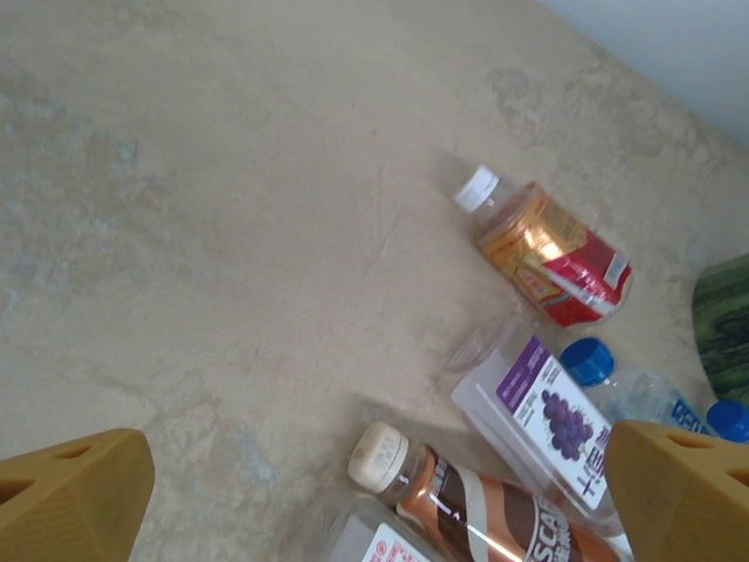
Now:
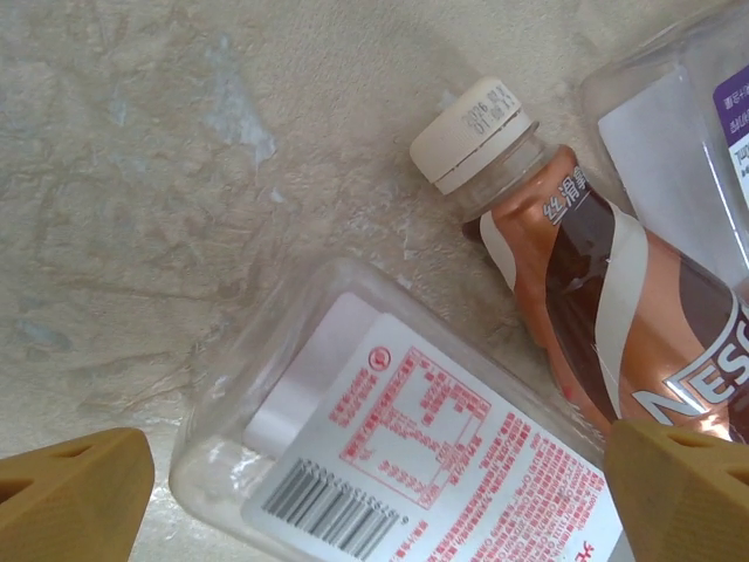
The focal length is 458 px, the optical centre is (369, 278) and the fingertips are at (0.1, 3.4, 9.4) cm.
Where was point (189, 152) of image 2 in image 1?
[233, 497]
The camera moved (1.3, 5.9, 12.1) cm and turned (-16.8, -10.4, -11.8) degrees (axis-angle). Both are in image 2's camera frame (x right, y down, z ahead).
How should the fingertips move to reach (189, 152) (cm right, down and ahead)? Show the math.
Match in image 1: (233, 497)
Lens distortion: small
Corrected for the turn = (233, 497) rotated by (16.8, 10.4, 11.8) degrees = (303, 324)
Shift in y = 324 - 152 = 172 px
Pixels from centre = 324 - 278 = 46 px
Depth = (focal length * move down - pixels from centre * move ahead) / shift = (458 * 5.9 - 46 * 12.1) / 172 = (2702.2 - 556.6) / 172 = 2145.6 / 172 = 12.5 cm
Right of the camera = (x - centre x) * depth / focal length = (189 - 369) * 12.5 / 458 = -4.9 cm
Down from the camera = (y - centre y) * depth / focal length = (152 - 278) * 12.5 / 458 = -3.4 cm
Offset = (right, down, depth) - fingertips = (-4.9, -3.4, 12.5) - (0.1, 3.4, 9.4) = (-5.0, -6.8, 3.1) cm
Is that point where the fingertips would close? no
